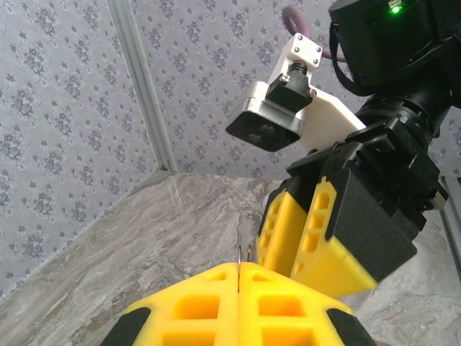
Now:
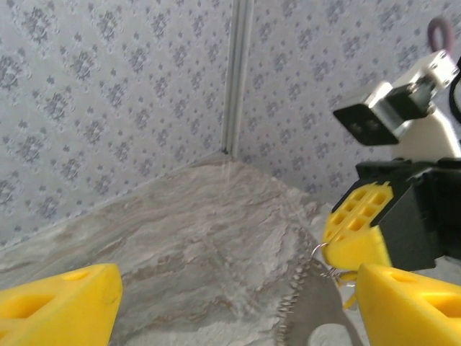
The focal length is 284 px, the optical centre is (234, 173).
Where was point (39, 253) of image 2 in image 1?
out of view
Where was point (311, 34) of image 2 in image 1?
[198, 26]
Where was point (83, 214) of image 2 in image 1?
[19, 286]
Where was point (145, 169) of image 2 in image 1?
[80, 213]
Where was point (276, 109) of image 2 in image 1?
[195, 109]
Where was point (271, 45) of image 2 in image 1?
[166, 49]
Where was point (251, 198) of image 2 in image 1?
[198, 203]
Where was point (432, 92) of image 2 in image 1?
moved
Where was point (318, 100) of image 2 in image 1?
[229, 86]
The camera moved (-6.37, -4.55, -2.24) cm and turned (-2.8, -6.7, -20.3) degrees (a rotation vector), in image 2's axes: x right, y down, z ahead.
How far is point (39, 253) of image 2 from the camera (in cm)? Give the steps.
In image 1: out of view, so can't triangulate
Depth by eye ≈ 50.4 cm
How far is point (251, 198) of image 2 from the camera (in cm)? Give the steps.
In image 1: (198, 203)
Lens distortion: small
Without the rotation = (198, 203) rotated by (2.8, 6.7, 20.3) degrees = (225, 181)
Parallax in x = 225 − 251 = -26 px
Pixels from centre = 225 − 234 = -9 px
Depth = (focal length × move right − pixels from centre × move ahead) / parallax = (284 × (-6.37) − (-9) × (-2.24)) / (-26) = (-1809.08 − 20.16) / (-26) = -1829.24 / (-26) = 70.4 cm
